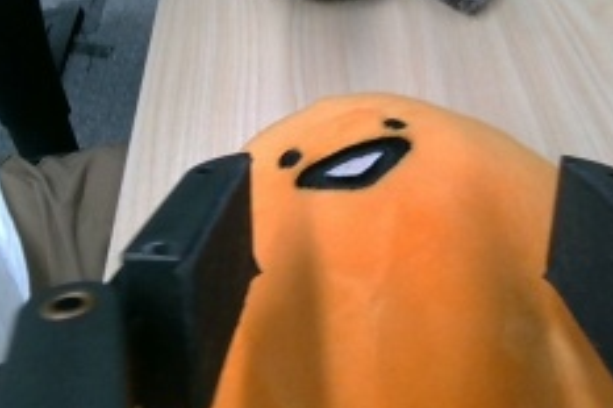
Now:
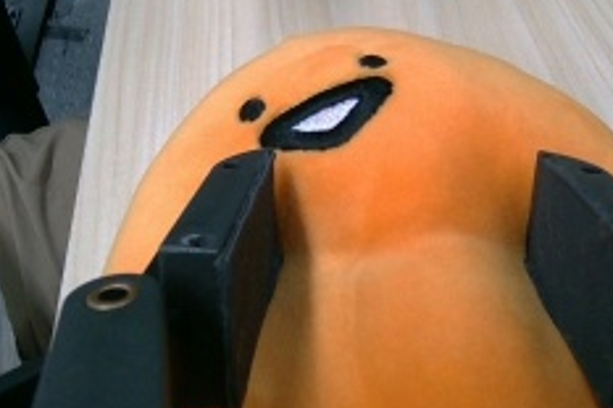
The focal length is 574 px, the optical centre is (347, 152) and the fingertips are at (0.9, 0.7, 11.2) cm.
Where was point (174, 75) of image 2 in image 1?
[205, 118]
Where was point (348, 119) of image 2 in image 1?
[373, 168]
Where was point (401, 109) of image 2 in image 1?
[418, 162]
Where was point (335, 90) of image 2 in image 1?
[362, 145]
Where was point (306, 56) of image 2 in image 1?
[338, 116]
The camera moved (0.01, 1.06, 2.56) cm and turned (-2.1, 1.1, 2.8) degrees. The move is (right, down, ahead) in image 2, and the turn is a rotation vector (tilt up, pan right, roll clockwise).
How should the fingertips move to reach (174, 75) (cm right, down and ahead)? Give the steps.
In image 1: (205, 118)
Lens distortion: small
With the camera's turn undone = (205, 118) rotated by (2.1, -1.1, -2.8) degrees = (191, 104)
Parallax in y = 104 - 75 = 29 px
Pixels from centre = 104 - 152 = -48 px
Depth = (focal length × move down - pixels from centre × move ahead) / parallax = (574 × 1.06 - (-48) × 2.56) / 29 = (608.44 - (-122.88)) / 29 = 731.32 / 29 = 25.2 cm
Right of the camera = (x - centre x) × depth / focal length = (174 - 347) × 25.2 / 574 = -7.6 cm
Down from the camera = (y - centre y) × depth / focal length = (75 - 152) × 25.2 / 574 = -3.4 cm
Offset = (right, down, depth) - fingertips = (-7.6, -3.4, 25.2) - (0.9, 0.7, 11.2) = (-8.5, -4.1, 14.0) cm
Would closing now pinch that exact spot? no
